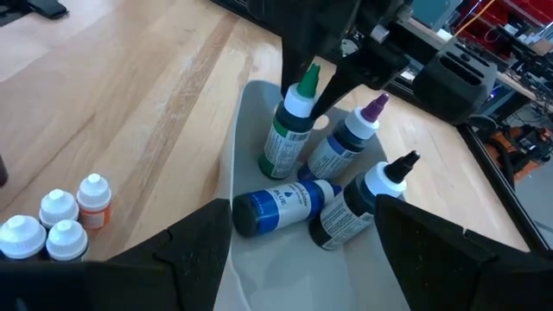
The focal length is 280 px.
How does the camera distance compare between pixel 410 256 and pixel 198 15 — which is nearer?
pixel 410 256

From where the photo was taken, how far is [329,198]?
25.7 centimetres

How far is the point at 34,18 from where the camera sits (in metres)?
0.28

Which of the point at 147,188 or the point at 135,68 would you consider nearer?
the point at 147,188

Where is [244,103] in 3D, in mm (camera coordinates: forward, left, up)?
(240, 28, 46)

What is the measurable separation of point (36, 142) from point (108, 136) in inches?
1.85

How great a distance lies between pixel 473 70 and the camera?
14.6cm

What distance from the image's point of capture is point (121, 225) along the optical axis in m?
0.19

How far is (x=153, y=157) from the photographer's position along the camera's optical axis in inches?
9.46

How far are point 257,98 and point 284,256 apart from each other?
138 millimetres

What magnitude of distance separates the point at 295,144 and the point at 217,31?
287 mm

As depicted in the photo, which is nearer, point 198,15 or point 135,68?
point 135,68

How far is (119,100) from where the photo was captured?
0.26m

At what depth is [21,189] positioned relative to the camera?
18.1cm

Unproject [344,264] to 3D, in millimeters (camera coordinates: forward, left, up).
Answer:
(256, -62, -100)

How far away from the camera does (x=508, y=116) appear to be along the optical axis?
275.4cm

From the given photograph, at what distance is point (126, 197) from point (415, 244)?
200mm

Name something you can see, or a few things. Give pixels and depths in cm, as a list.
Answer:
- green bottle [285,137]: 23.4 cm
- white tray [251,112]: 25.3 cm
